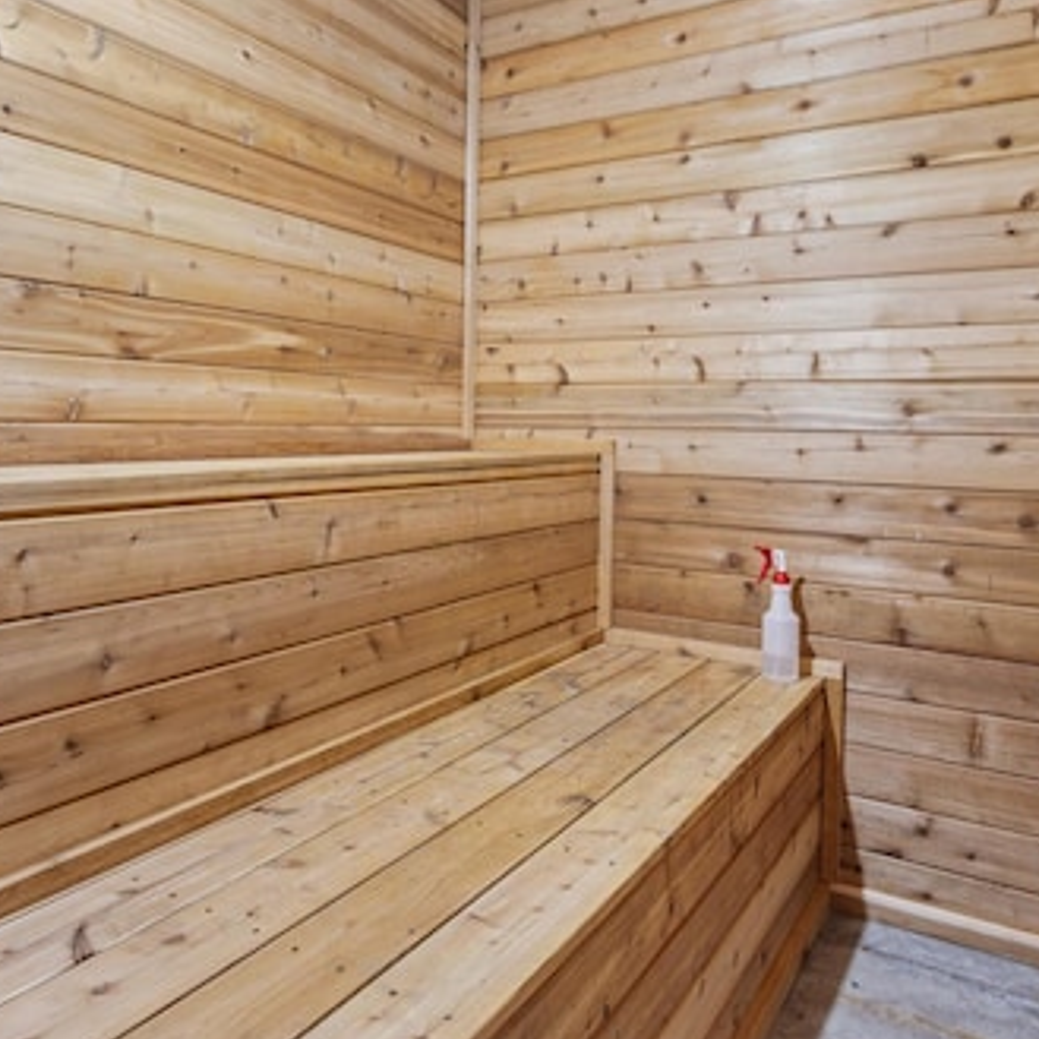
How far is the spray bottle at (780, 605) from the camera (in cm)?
237.7
